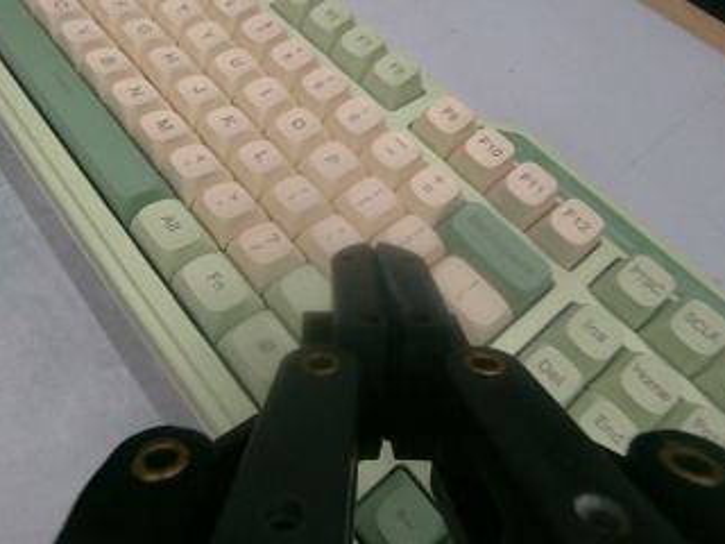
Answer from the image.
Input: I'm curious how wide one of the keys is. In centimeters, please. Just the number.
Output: 1.7
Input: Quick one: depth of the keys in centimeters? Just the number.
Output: 15.2
